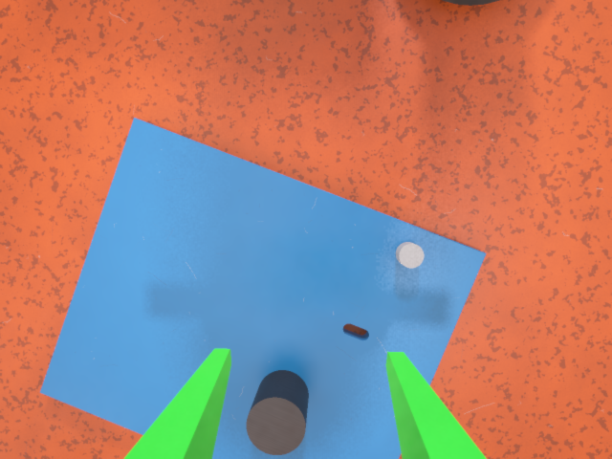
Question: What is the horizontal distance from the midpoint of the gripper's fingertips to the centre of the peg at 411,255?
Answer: 5.4 cm.

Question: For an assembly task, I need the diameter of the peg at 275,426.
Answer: 3.0 cm.

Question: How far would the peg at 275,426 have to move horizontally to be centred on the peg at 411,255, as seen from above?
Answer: 10.9 cm.

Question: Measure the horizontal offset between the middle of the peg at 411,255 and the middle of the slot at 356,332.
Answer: 5.3 cm.

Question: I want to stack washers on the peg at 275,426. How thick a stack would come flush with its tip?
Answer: 3.2 cm.

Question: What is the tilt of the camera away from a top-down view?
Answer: 5°.

